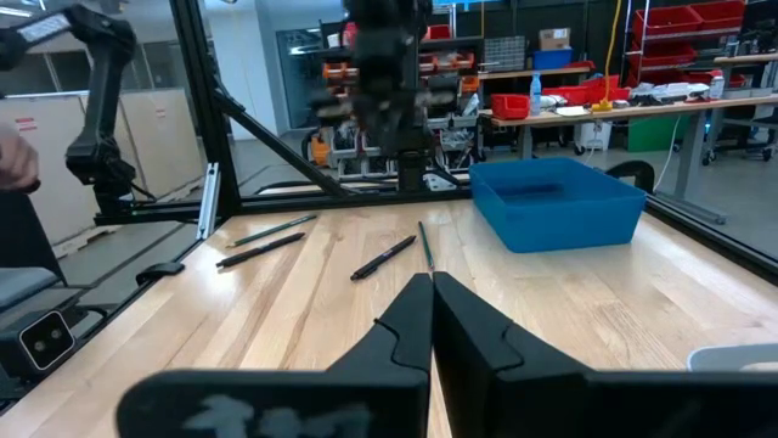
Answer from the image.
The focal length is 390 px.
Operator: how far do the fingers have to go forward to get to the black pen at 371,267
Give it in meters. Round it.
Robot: approximately 0.36 meters
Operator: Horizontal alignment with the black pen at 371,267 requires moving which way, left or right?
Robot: left
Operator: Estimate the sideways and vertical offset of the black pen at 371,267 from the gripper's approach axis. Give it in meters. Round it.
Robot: 0.04 meters left, 0.18 meters down
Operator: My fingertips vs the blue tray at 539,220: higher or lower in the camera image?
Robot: lower
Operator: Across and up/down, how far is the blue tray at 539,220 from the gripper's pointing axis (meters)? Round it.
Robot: 0.18 meters right, 0.12 meters down
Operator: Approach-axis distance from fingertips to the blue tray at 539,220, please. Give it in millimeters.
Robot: approximately 371 millimeters
